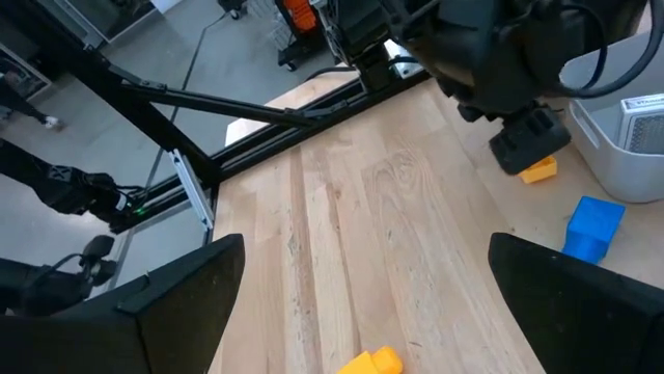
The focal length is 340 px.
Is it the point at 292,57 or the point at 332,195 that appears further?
the point at 292,57

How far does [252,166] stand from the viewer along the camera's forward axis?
0.64 meters

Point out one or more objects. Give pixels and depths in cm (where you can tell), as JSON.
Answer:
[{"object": "orange block", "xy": [537, 169]}, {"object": "blue block", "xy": [592, 228], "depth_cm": 28.4}]

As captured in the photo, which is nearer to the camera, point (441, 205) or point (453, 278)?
point (453, 278)

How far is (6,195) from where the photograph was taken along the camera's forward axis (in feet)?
13.60

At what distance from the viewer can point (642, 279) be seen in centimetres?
27.5

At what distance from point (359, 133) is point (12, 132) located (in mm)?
7454

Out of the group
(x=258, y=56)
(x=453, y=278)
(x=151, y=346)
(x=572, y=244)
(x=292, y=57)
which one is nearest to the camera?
(x=151, y=346)

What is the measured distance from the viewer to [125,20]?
16.228ft

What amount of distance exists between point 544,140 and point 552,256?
0.22 meters

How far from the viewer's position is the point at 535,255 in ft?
0.28

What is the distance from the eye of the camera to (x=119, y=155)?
3090 mm

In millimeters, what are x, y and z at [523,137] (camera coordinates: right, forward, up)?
(156, 273, 42)

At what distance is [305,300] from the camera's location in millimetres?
412

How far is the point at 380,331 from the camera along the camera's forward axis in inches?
13.73

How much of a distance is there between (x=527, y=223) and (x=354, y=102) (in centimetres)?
33.8

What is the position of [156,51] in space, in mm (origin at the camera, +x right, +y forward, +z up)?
(-2452, 4598, 1909)

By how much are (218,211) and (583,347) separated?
1.949 ft
